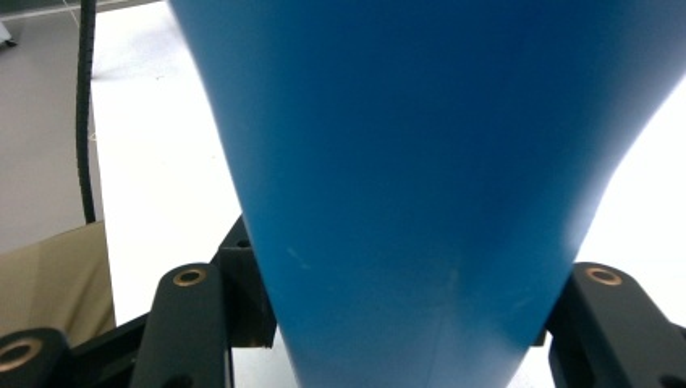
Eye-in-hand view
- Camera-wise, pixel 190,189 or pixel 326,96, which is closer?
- pixel 326,96
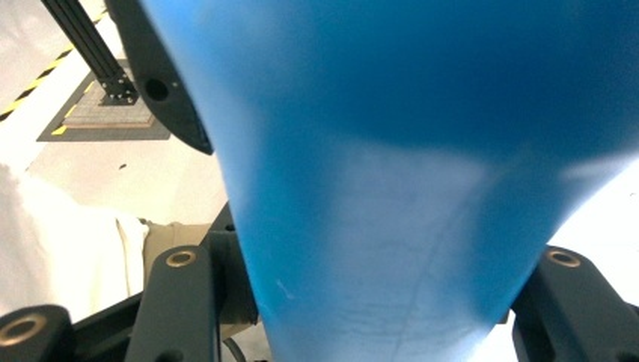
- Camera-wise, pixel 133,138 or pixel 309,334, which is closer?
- pixel 309,334
